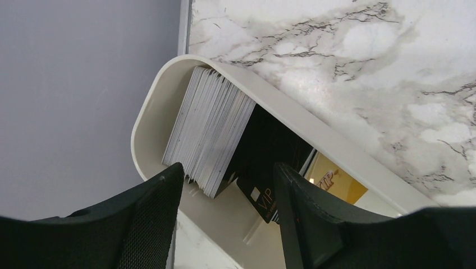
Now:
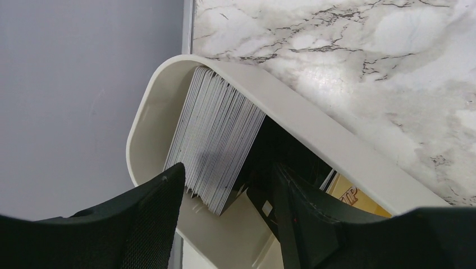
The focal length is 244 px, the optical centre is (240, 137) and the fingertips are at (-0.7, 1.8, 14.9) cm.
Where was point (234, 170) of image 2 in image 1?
[227, 156]
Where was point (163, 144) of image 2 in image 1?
[164, 133]
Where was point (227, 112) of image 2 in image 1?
[221, 105]
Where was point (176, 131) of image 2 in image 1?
[176, 123]
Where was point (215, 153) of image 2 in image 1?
[210, 141]
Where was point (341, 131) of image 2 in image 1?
[317, 122]
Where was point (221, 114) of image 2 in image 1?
[216, 106]
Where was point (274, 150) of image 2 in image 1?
[261, 139]
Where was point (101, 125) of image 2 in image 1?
[104, 119]
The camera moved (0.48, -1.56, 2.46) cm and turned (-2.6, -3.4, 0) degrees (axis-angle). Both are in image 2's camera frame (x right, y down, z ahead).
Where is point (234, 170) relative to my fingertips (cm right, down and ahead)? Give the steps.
Same point in image 1: (227, 156)
Lens distortion: small
With the camera's turn undone = (227, 156) rotated by (2.6, 3.4, 0) degrees = (242, 145)
Disparity in y = 145 - 170 = -25 px
Pixels from centre = 145 - 137 = 8 px
Depth = (focal length · move down - pixels from centre · move ahead) / disparity = (244 · (-1.56) - 8 · 2.46) / (-25) = (-380.64 - 19.68) / (-25) = -400.32 / (-25) = 16.0 cm
Right of the camera = (x - centre x) · depth / focal length = (234 - 240) · 16.0 / 244 = -0.4 cm
Down from the camera = (y - centre y) · depth / focal length = (170 - 137) · 16.0 / 244 = 2.2 cm
Offset = (right, down, depth) - fingertips = (-0.4, 2.2, 16.0) - (-0.7, 1.8, 14.9) = (0.3, 0.4, 1.1) cm
If I closed now, would that point be between the fingertips? maybe
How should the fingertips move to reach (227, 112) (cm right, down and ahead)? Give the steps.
Same point in image 1: (221, 105)
Lens distortion: small
With the camera's turn undone = (221, 105) rotated by (2.6, 3.4, 0) degrees = (235, 94)
Disparity in y = 94 - 112 = -18 px
Pixels from centre = 94 - 137 = -43 px
Depth = (focal length · move down - pixels from centre · move ahead) / disparity = (244 · (-1.56) - (-43) · 2.46) / (-18) = (-380.64 - (-105.78)) / (-18) = -274.86 / (-18) = 15.3 cm
Right of the camera = (x - centre x) · depth / focal length = (227 - 240) · 15.3 / 244 = -0.8 cm
Down from the camera = (y - centre y) · depth / focal length = (112 - 137) · 15.3 / 244 = -1.6 cm
Offset = (right, down, depth) - fingertips = (-0.8, -1.6, 15.3) - (-0.7, 1.8, 14.9) = (-0.1, -3.4, 0.4) cm
If I closed now, would that point be between the fingertips? no
